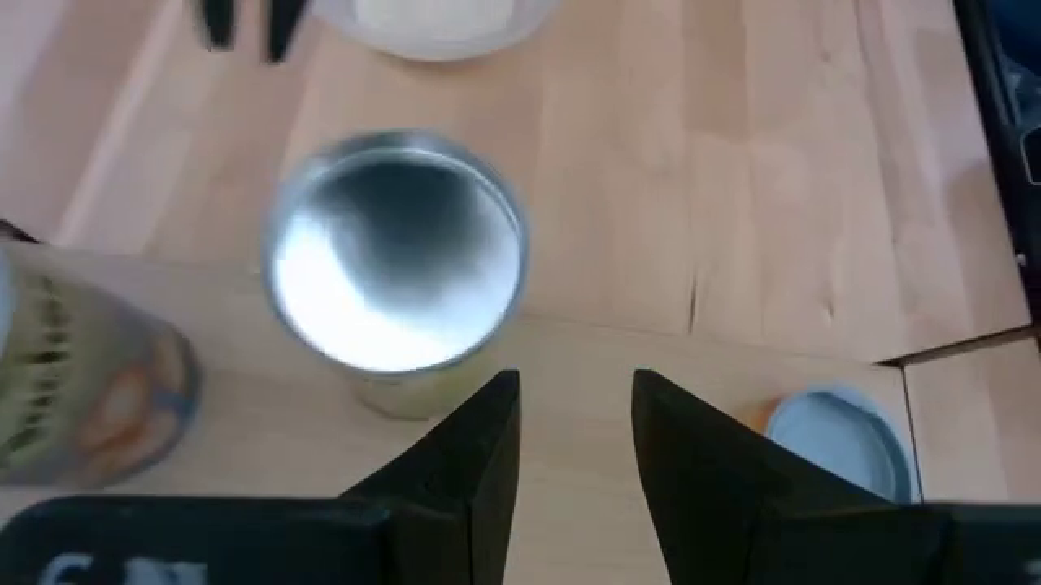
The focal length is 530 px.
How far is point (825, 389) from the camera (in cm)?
21.1
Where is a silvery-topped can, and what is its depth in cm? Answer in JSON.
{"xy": [396, 254], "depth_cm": 13.1}
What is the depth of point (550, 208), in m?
0.307
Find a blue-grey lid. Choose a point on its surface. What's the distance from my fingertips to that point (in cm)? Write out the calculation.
Where the fingertips would meet: at (573, 390), depth ≈ 11.0 cm
Blue-grey lid: at (830, 424), depth ≈ 21.3 cm
Ahead = object depth − fingertip depth = 21.3 − 11.0 = 10.3 cm
Right of the fingertips ≈ 11.4 cm
Down from the fingertips ≈ 3.3 cm
Total distance = √(ahead² + right² + down²) = √(10.3² + 11.4² + 3.3²) = 15.7 cm
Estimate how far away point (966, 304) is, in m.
0.329
